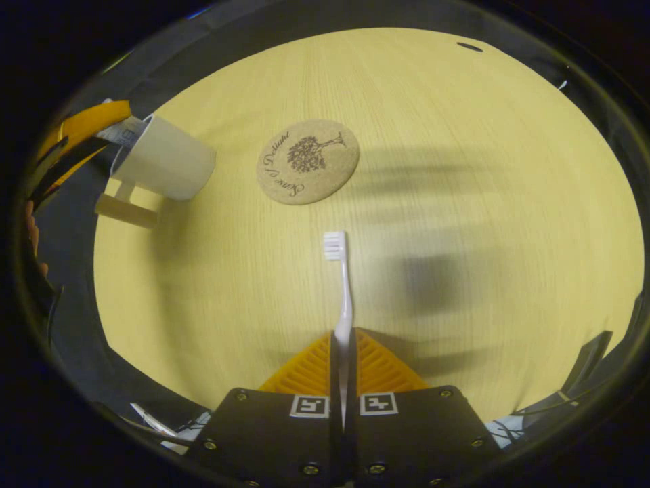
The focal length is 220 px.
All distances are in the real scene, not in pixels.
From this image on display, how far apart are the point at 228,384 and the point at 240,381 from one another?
0.02 meters

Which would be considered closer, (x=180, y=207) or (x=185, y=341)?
(x=185, y=341)

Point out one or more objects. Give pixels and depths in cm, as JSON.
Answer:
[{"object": "toothbrush", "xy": [346, 314], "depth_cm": 14.6}]

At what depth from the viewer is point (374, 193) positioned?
159 millimetres

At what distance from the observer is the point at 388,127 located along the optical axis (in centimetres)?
16.4

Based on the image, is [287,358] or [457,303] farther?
[287,358]

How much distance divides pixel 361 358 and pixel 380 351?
0.52 inches

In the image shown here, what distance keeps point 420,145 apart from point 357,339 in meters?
0.17

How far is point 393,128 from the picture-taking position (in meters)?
0.16

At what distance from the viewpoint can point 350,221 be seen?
161 mm

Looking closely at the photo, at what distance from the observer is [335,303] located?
0.504ft

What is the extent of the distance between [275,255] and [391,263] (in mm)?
89

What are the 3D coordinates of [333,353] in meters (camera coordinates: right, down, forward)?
(0.004, 0.072, 0.116)

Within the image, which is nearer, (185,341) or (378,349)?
(378,349)

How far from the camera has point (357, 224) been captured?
15.9 cm

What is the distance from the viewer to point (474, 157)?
0.453 feet

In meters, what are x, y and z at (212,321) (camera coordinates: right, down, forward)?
(-0.109, 0.081, 0.183)

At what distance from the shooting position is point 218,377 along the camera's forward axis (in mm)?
173
